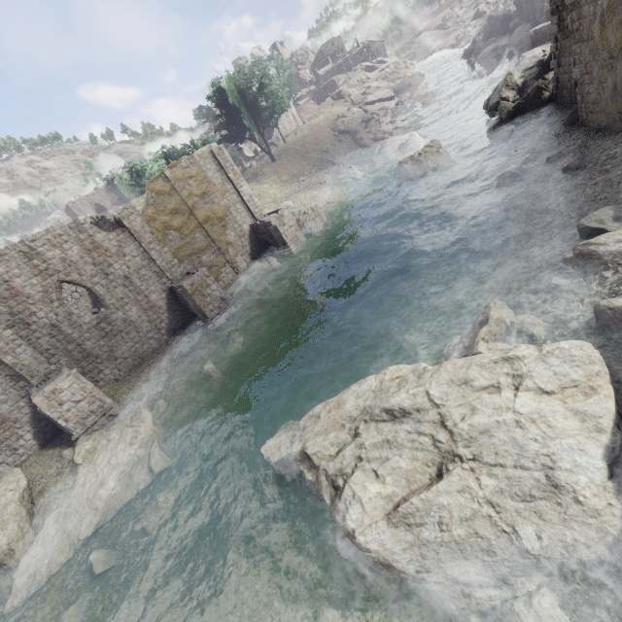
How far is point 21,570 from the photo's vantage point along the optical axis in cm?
1254

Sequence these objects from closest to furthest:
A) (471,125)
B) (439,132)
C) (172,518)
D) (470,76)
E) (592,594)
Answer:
(592,594), (172,518), (471,125), (439,132), (470,76)

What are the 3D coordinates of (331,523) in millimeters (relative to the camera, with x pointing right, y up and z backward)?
(618, -6284, -9203)

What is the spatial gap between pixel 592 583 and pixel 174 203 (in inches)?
1057

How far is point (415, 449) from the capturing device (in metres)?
6.73

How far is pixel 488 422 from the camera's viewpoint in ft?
20.3

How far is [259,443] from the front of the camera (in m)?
13.1

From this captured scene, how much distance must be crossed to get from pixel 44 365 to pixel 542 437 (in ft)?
76.6

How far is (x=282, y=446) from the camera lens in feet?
34.6

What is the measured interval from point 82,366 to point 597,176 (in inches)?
1102

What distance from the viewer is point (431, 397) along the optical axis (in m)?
6.81

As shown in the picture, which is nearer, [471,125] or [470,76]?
[471,125]

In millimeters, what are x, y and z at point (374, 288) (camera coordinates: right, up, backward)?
(3684, 1322, -18000)

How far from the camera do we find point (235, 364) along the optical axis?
59.7 ft

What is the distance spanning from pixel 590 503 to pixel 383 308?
11.3 meters

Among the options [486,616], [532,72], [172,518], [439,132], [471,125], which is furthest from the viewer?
[439,132]

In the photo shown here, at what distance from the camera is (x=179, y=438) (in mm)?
15398

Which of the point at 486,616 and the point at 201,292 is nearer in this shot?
the point at 486,616

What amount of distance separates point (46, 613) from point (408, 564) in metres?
13.9

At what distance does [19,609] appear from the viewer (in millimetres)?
11750

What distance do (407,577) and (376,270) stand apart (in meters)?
15.3

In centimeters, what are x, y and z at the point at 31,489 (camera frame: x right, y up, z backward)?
(-1439, -918, -1602)

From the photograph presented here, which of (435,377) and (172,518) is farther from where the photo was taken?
(172,518)
